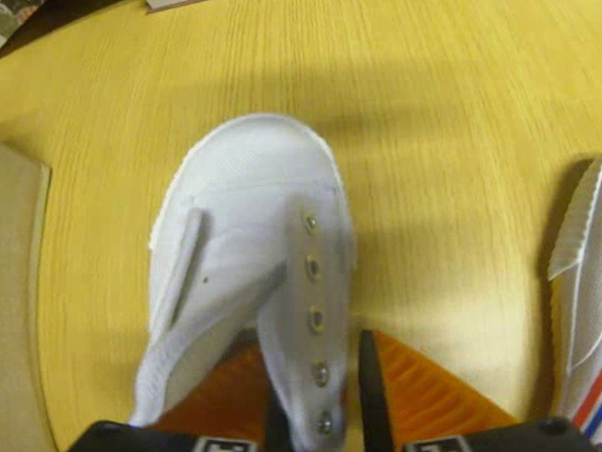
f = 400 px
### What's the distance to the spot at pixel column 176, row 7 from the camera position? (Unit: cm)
27.3 cm

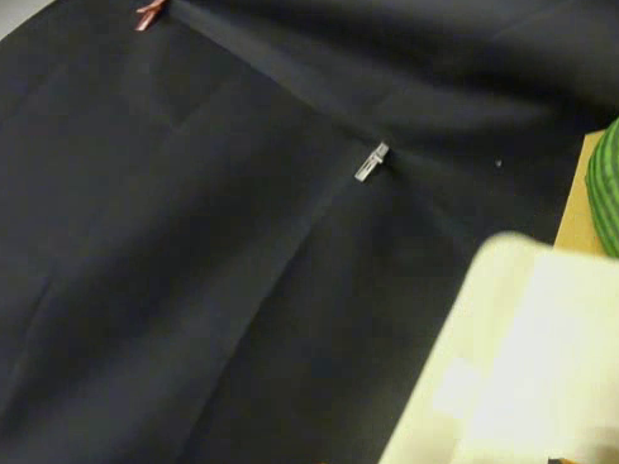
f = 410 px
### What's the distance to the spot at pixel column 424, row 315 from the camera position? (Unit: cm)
91.4 cm

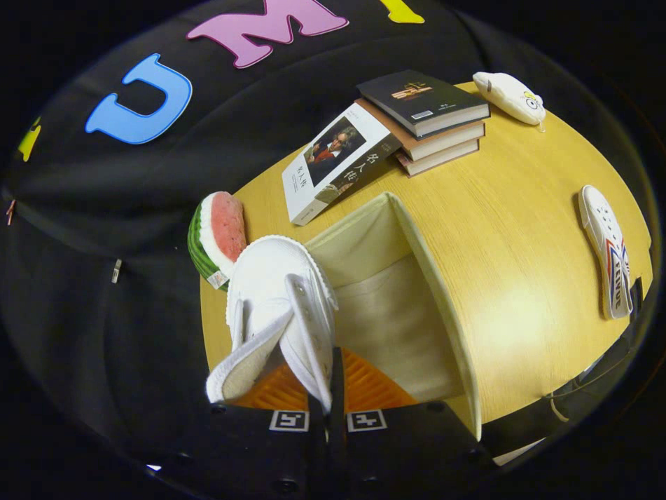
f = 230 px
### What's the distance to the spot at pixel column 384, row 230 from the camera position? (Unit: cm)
24.6 cm

